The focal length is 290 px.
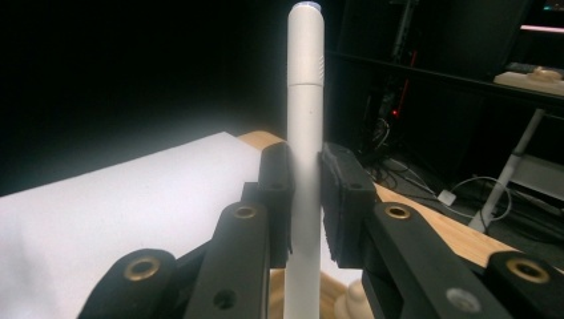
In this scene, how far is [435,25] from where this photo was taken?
5.030 feet

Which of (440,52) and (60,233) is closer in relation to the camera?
(60,233)

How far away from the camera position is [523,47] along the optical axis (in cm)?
121.3

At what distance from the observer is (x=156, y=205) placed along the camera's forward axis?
375 millimetres

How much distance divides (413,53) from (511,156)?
0.800 meters

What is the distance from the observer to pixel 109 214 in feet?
1.159

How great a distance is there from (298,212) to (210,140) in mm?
481

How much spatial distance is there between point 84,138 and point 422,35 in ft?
5.708

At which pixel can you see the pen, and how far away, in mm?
(305, 100), 88 mm

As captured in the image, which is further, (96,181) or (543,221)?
(543,221)

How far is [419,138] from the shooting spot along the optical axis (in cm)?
173.8

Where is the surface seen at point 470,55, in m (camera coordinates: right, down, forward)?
(0.878, -0.485, 1.335)

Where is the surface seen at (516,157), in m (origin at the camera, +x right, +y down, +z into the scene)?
(1.043, -0.008, 1.272)

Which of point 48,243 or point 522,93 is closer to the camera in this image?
point 48,243

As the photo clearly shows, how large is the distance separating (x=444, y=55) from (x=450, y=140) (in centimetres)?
44.1

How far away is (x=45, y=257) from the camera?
293mm

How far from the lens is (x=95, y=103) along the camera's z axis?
1.684 ft

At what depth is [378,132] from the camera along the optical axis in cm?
183.6
